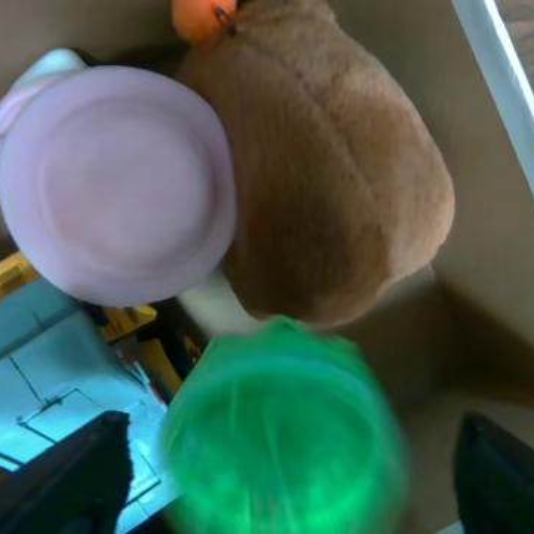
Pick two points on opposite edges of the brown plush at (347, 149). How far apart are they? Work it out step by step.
Physical span ≈ 5.7 cm
Edge pixels: (236, 176), (426, 130)
Span in the image = sqrt((426 - 236)^2 + (176 - 130)^2) = 195 px
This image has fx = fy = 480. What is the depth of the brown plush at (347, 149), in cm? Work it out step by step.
Distance = focal length * physical span / span in the image = 480 * 5.7 / 195 = 14.0 cm
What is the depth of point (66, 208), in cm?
12.5
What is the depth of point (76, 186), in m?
0.125
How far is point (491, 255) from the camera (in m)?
0.170
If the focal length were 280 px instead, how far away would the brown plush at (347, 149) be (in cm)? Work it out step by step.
Distance = focal length * physical span / span in the image = 280 * 5.7 / 195 = 8.2 cm
